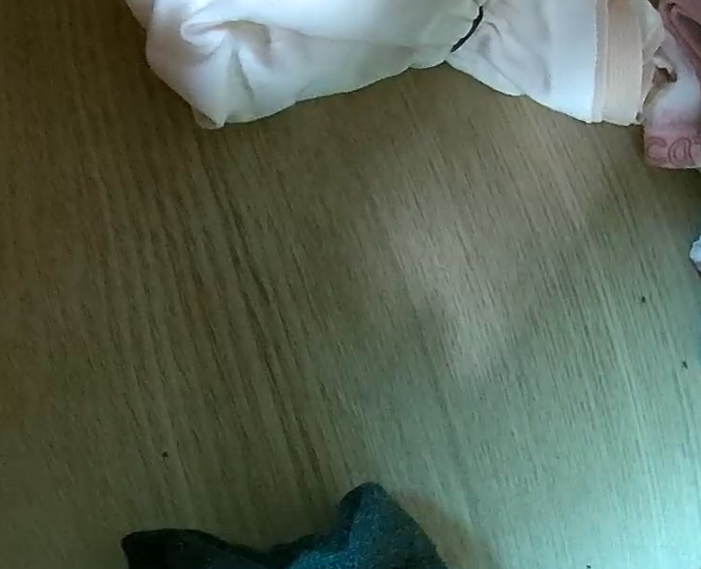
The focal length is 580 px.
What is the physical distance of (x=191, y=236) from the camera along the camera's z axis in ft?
0.414

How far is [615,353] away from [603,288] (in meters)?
0.017

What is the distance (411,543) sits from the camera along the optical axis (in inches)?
3.84

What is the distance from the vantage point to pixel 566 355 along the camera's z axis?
141mm

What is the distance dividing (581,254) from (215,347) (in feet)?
0.314

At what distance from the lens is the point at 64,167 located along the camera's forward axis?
12.3 cm

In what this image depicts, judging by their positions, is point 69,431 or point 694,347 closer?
point 69,431

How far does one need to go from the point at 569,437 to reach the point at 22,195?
14.5 centimetres

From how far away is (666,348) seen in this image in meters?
0.148

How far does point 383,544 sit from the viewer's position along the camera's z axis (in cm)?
9.3

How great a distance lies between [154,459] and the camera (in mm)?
116

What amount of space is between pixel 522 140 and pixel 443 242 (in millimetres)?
39

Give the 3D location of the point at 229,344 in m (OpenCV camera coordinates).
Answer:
(-0.026, 0.013, 0.124)

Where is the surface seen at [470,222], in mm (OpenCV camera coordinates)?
(29, -16, 141)

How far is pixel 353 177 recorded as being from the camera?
136 mm

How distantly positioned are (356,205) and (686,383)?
4.17 inches

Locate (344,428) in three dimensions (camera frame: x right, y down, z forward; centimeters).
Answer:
(-0.1, 3.2, 12.6)

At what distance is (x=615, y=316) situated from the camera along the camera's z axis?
14.6cm

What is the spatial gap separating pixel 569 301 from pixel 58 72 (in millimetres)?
140

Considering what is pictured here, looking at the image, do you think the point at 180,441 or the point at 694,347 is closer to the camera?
the point at 180,441
